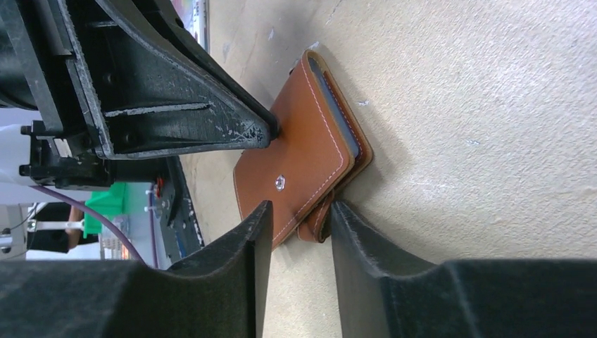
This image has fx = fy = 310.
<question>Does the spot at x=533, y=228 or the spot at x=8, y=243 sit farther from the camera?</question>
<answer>The spot at x=8, y=243.</answer>
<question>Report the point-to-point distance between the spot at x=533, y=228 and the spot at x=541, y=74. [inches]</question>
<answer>1.8 inches.</answer>
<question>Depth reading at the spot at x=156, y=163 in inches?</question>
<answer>16.9 inches.</answer>
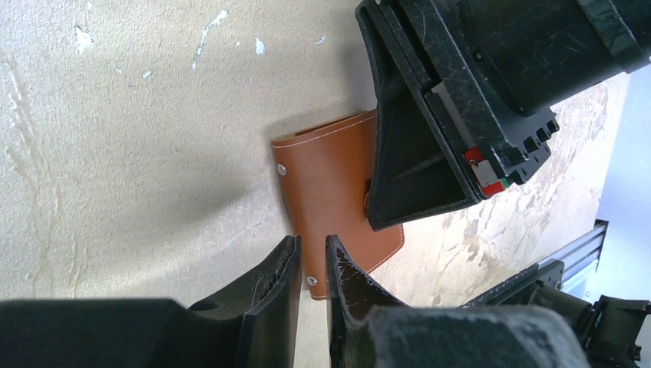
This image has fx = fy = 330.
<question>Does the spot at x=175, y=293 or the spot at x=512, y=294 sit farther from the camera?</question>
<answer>The spot at x=512, y=294.</answer>
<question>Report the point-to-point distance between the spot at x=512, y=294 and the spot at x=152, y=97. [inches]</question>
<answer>16.7 inches.</answer>
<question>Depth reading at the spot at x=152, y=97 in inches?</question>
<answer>5.5 inches.</answer>
